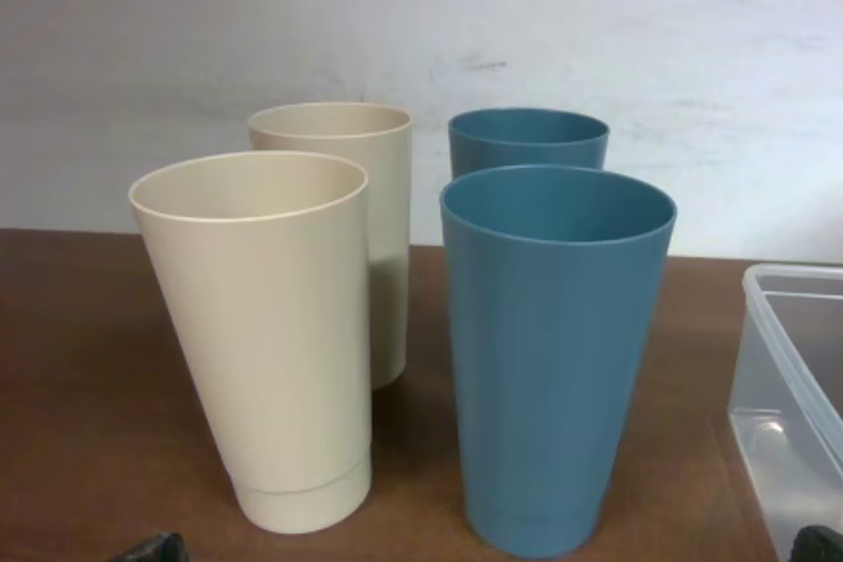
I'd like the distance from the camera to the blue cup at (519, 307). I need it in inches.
About 8.5 inches.
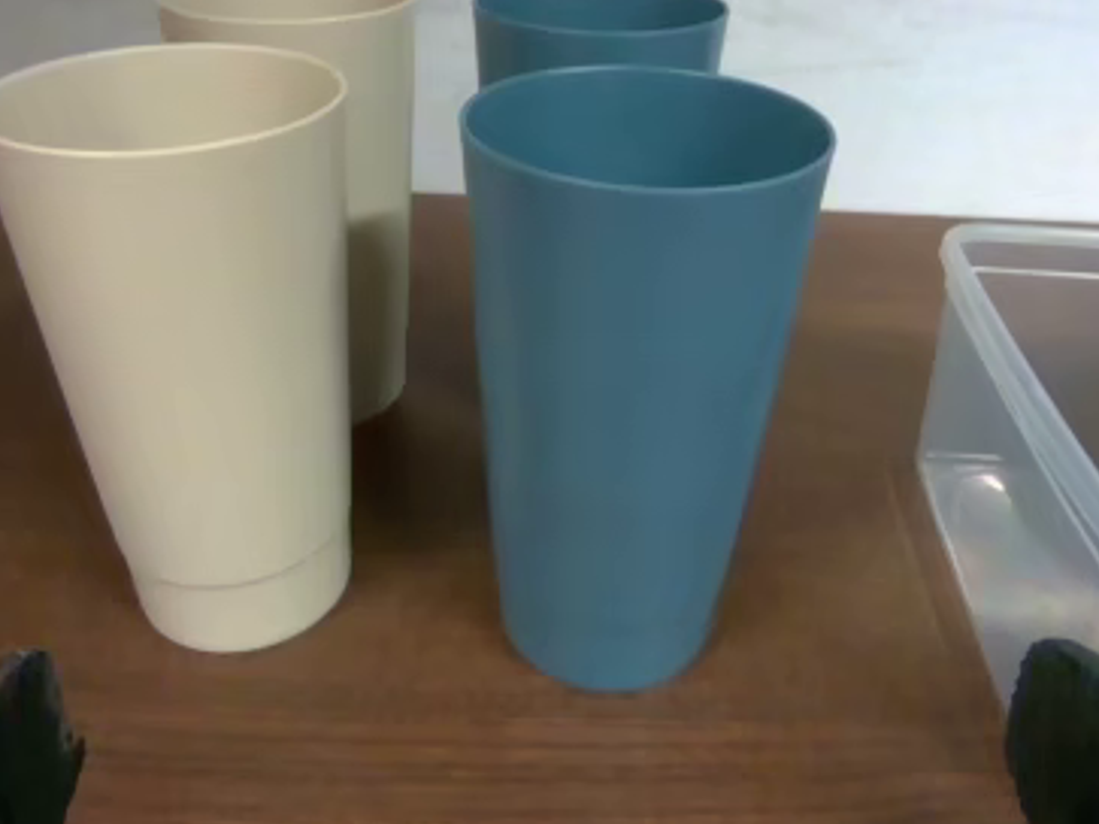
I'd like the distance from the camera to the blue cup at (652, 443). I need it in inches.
About 9.4 inches.
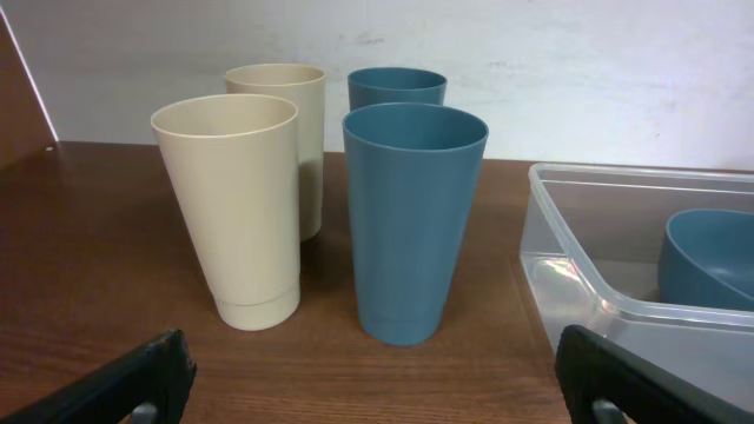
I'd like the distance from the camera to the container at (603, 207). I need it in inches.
About 14.3 inches.
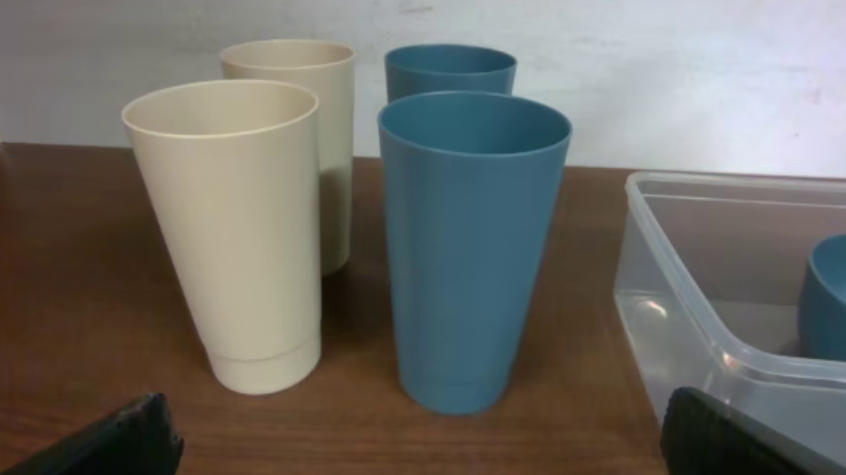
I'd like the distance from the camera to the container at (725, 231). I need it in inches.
About 14.3 inches.
